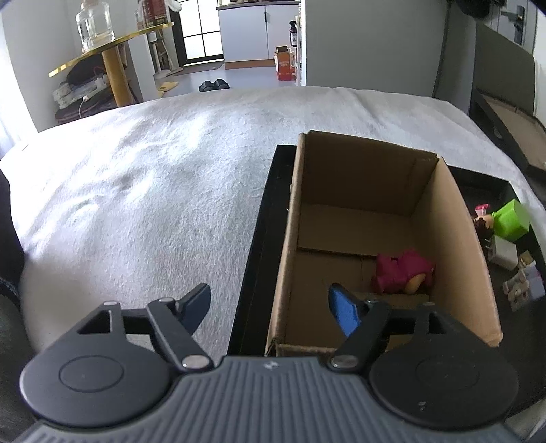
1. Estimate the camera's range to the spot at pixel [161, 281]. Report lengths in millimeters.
229 mm
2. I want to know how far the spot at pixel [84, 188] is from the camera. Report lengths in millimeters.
364 mm
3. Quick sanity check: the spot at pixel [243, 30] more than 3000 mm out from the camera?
No
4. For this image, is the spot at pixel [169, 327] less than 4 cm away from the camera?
No
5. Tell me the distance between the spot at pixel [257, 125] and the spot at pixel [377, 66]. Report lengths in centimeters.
122.3 cm
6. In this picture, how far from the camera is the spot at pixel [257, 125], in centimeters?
44.7 cm
